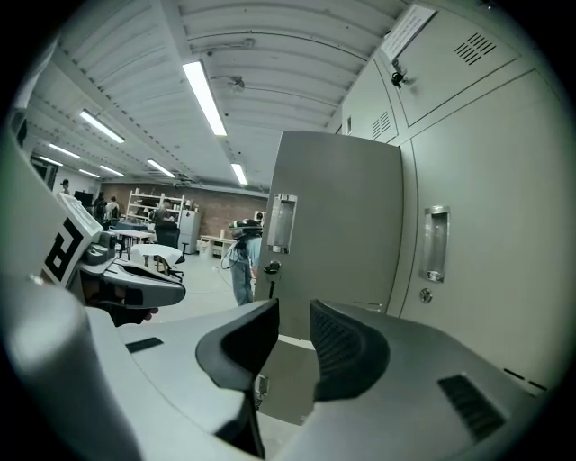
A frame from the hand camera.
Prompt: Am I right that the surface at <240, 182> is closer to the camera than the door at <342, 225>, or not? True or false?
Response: false

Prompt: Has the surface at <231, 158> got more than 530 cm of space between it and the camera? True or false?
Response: false

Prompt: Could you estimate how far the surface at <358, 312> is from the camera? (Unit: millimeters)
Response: 71 mm

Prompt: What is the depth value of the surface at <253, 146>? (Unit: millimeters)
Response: 2601 mm

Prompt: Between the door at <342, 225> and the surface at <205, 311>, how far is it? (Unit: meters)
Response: 2.202 m

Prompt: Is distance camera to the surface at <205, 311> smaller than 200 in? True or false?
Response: true

